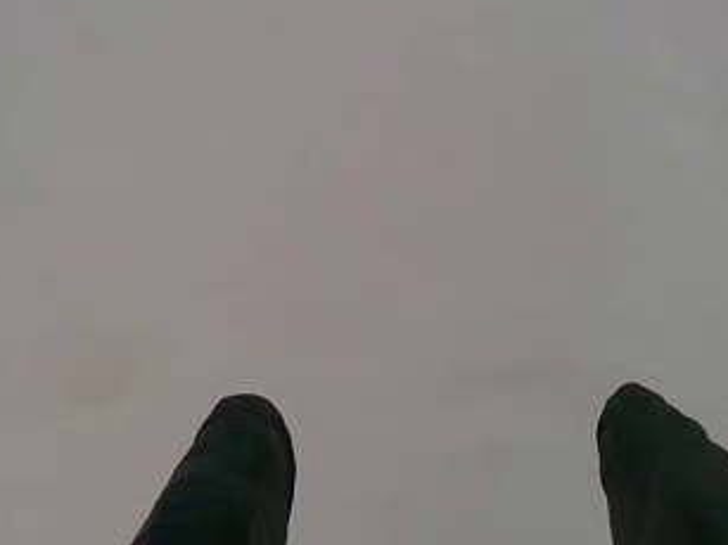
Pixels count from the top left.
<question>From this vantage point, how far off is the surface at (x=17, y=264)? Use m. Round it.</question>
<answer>I'd say 0.39 metres.</answer>
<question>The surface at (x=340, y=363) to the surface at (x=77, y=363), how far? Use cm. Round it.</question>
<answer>Approximately 10 centimetres.</answer>
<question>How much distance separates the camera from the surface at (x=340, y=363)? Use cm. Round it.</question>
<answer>36 centimetres, roughly.</answer>
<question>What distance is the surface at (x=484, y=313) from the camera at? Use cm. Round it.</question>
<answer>About 37 centimetres from the camera.</answer>
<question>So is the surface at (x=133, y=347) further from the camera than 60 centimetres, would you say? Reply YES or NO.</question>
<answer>NO</answer>
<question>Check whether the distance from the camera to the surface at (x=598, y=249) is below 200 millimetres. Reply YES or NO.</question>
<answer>NO</answer>
